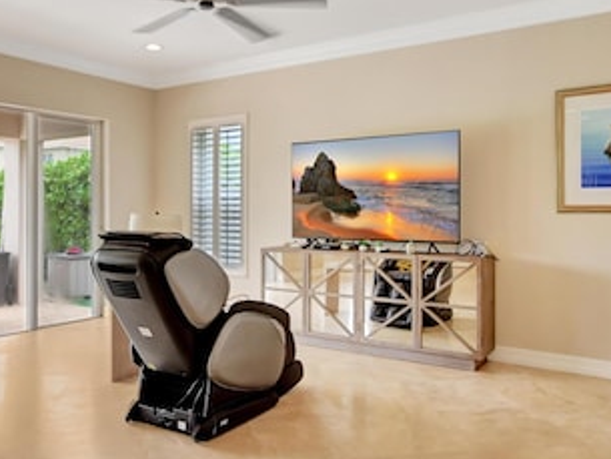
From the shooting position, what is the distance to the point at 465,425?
3487 mm

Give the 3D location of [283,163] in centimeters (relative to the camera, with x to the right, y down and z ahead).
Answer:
(-23, -68, 590)

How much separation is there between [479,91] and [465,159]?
0.56 metres

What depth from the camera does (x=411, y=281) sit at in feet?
15.4

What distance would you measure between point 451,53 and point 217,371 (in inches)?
127

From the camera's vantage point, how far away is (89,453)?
3.04 meters

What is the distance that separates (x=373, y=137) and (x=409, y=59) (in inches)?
29.7

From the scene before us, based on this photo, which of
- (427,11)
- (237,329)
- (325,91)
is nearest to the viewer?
(237,329)

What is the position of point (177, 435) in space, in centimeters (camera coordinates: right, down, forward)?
(-70, 110, 329)

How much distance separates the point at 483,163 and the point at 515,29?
1.08m

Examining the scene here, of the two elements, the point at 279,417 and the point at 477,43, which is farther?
the point at 477,43

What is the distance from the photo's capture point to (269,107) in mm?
5951

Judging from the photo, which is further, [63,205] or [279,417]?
[63,205]

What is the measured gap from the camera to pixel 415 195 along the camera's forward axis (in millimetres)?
4920

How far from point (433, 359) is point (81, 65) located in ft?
14.9

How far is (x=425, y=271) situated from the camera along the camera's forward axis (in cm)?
467

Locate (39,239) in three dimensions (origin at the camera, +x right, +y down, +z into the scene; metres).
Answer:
(-2.69, 0.09, 5.83)

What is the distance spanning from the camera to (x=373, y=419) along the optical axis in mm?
3561

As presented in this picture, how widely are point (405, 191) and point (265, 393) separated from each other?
2.12 meters

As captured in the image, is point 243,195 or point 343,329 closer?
point 343,329

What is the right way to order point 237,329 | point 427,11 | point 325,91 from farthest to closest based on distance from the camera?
point 325,91, point 427,11, point 237,329

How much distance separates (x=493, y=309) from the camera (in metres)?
4.82

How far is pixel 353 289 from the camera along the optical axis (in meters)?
4.97
